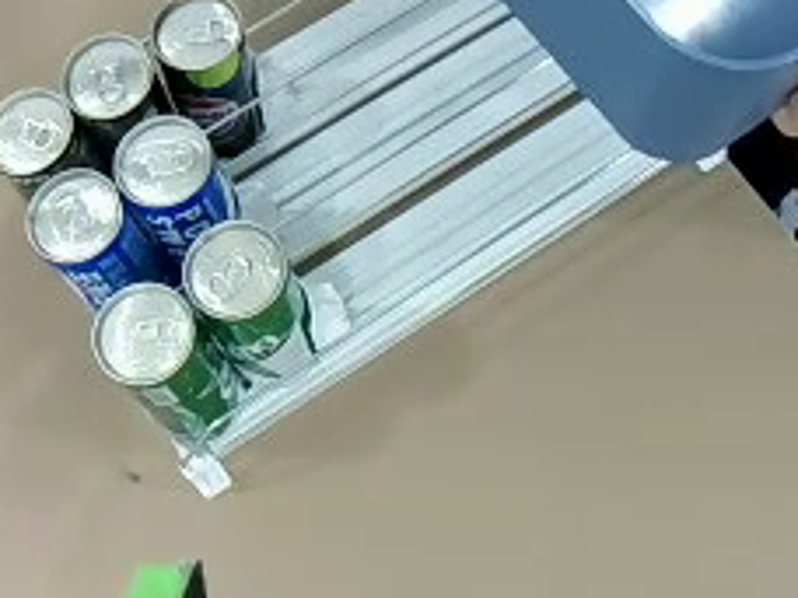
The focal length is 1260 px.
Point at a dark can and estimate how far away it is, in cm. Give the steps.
Location: (208, 64)
Edge pixels: (165, 87), (253, 63)
Size in pixels = √((253 − 165)² + (87 − 63)²) = 91 px
Real size ≈ 5.2 cm
Distance = focal length × real size ÷ size in pixels = 1260 × 5.2 ÷ 91 = 72.0 cm
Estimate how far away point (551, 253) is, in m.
0.759
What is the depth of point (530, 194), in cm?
76.8
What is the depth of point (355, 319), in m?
0.740
